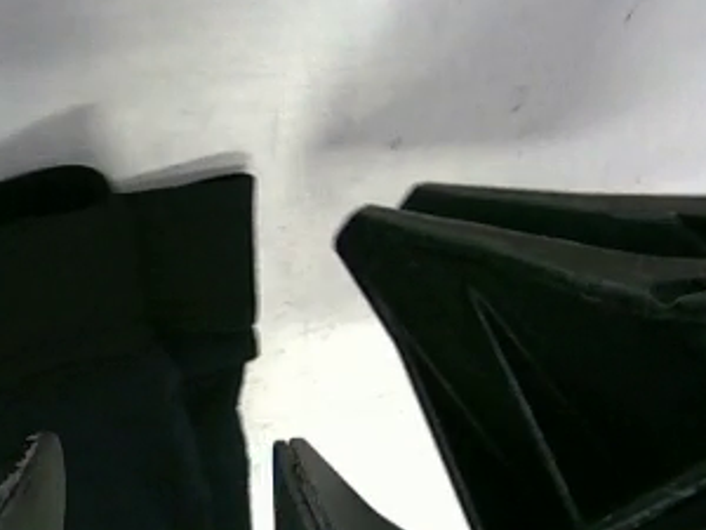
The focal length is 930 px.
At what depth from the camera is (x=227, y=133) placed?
0.684ft

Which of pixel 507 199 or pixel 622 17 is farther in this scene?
pixel 622 17

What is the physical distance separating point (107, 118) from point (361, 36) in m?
0.061

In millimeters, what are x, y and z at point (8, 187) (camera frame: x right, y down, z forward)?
(-71, -16, 185)

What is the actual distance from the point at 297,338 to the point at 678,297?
5.15 inches

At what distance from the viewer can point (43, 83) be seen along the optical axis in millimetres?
178

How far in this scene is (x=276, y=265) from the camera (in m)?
0.238

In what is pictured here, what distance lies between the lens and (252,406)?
265 mm

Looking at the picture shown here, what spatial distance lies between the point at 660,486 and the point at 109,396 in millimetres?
127

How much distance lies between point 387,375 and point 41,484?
0.177 metres

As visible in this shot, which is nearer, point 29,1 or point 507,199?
point 29,1

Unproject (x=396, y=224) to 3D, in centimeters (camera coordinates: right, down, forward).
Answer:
(0.8, -0.8, 19.1)

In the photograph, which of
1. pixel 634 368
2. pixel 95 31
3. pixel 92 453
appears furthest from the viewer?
pixel 92 453

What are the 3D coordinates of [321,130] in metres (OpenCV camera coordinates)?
(-0.008, -0.031, 0.222)

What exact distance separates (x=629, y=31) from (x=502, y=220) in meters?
0.088

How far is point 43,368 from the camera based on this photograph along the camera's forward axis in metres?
0.204

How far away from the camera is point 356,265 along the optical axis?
20.2 cm

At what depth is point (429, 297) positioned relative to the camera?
0.618 ft

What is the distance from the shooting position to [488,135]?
9.99 inches

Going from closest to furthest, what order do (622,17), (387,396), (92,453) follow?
(92,453)
(622,17)
(387,396)

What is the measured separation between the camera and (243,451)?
266 mm

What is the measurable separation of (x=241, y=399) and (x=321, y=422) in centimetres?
3.5

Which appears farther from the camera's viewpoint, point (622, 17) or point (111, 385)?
point (622, 17)
